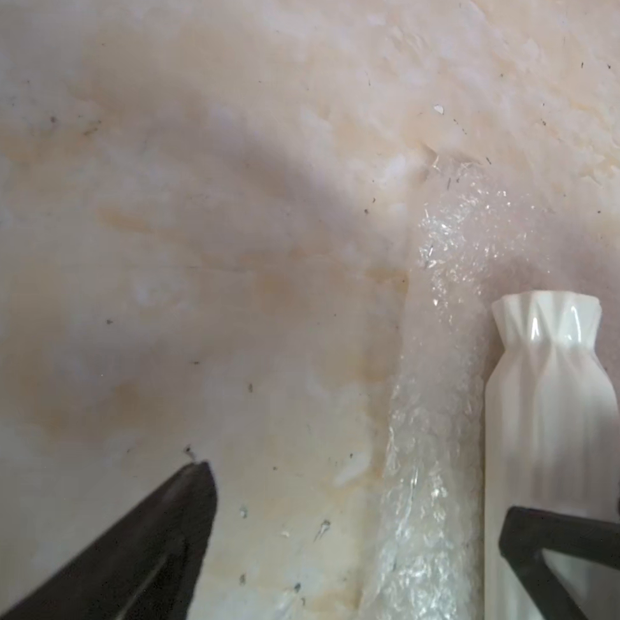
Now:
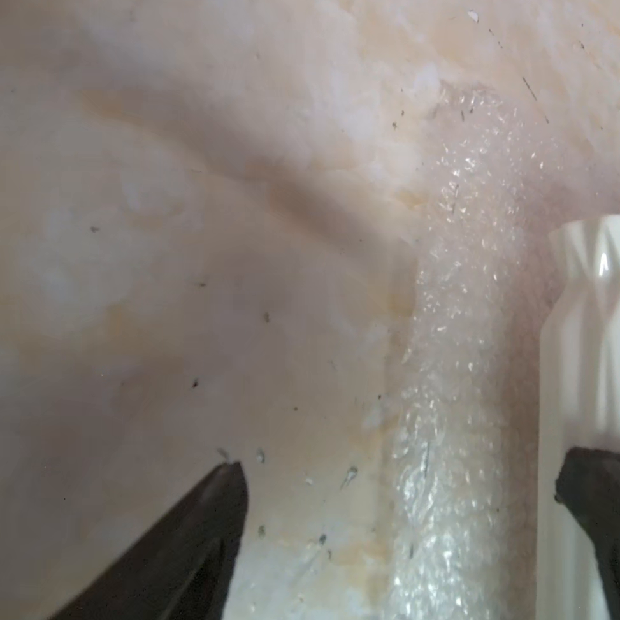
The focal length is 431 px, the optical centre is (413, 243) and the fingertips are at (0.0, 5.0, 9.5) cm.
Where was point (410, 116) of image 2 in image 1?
[380, 202]
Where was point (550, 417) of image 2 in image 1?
[493, 462]
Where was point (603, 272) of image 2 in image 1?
[534, 337]
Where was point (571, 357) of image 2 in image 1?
[511, 409]
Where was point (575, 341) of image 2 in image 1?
[514, 395]
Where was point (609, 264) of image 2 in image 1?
[539, 330]
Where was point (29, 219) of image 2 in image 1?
[58, 317]
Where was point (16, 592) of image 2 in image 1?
out of view
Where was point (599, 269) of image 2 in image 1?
[531, 334]
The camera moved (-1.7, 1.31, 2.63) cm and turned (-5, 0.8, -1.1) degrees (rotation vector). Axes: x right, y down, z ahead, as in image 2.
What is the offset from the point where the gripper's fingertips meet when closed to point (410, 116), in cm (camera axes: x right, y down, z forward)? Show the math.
In image 1: (380, 202)
Lens distortion: small, but non-square pixels can throw off triangulation
Estimated depth: about 18.1 cm
Right of the camera: about -0.1 cm
Down from the camera: about -5.0 cm
Offset = (right, down, depth) - fingertips = (-0.1, -5.0, 18.1) - (0.0, 5.0, 9.5) = (-0.1, -10.0, 8.6) cm
Between the fingers? no
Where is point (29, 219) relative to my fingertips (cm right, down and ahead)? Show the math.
In image 1: (58, 317)
Lens distortion: small, but non-square pixels can throw off triangulation
Estimated depth: about 10.5 cm
Right of the camera = (x - centre x) * depth / focal length = (29 - 413) * 10.5 / 431 = -9.4 cm
Down from the camera = (y - centre y) * depth / focal length = (219 - 243) * 10.5 / 431 = -0.6 cm
Offset = (right, down, depth) - fingertips = (-9.4, -0.6, 10.5) - (0.0, 5.0, 9.5) = (-9.4, -5.6, 1.0) cm
Between the fingers? no
